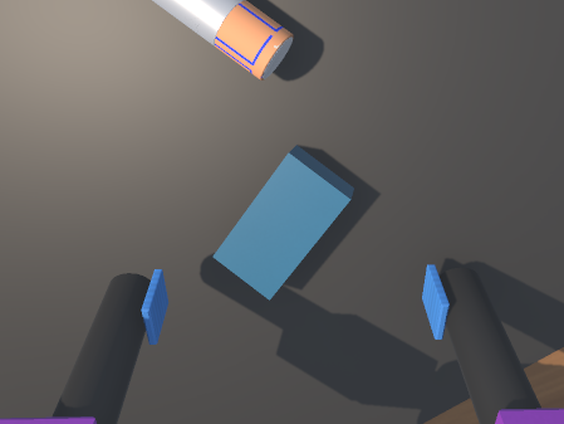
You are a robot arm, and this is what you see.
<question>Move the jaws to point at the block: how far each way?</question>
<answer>left by 0.3 cm, up by 1.5 cm</answer>
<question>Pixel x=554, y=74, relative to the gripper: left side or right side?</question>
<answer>right</answer>
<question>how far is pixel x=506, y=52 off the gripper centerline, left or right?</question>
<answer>right by 5.3 cm</answer>
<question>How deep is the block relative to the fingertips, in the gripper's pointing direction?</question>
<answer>approximately 0.7 cm</answer>
